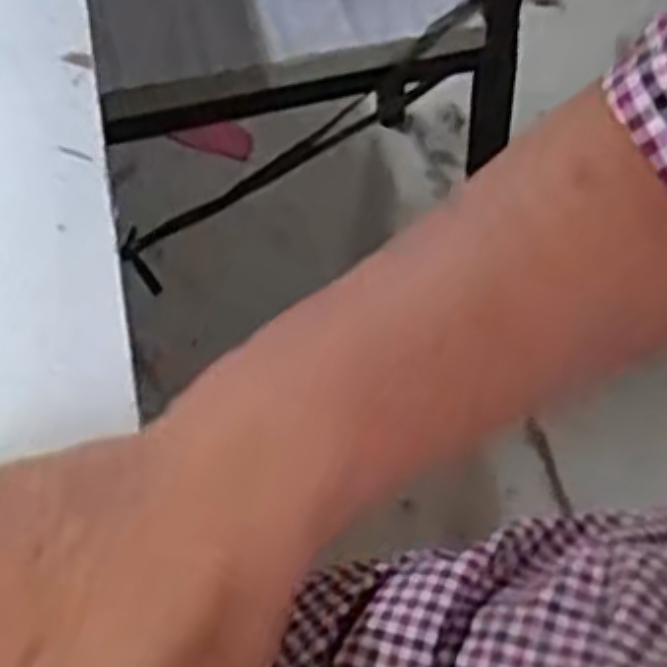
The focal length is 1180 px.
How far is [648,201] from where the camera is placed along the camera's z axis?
337 millimetres

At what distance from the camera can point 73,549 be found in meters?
0.299

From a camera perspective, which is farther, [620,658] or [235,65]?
[235,65]

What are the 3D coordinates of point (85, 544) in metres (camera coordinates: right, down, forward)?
(-0.062, 0.052, 0.298)

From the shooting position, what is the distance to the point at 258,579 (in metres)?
0.302

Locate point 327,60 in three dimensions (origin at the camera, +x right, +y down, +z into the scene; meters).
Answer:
(-0.004, -0.216, 0.917)

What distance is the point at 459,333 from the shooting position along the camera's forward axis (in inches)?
12.45

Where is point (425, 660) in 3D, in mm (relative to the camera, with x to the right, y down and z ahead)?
(39, 139, 524)

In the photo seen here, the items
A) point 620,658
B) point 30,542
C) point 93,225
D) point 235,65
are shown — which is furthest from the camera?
point 235,65

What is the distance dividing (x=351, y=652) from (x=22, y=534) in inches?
9.77

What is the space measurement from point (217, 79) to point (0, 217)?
1.619 ft

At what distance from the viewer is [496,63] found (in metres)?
0.984

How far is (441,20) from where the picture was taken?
940mm

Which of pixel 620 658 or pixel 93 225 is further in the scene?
pixel 620 658

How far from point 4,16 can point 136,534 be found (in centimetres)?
28.5

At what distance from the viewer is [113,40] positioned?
36.45 inches

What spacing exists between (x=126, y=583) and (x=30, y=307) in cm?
14.3

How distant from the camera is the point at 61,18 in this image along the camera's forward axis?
1.587ft

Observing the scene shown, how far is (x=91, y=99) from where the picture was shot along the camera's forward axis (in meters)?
0.459

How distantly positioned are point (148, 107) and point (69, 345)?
1.762 ft

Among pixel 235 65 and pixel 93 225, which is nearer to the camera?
pixel 93 225

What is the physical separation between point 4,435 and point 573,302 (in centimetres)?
18.0

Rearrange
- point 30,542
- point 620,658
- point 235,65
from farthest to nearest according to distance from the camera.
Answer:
point 235,65
point 620,658
point 30,542
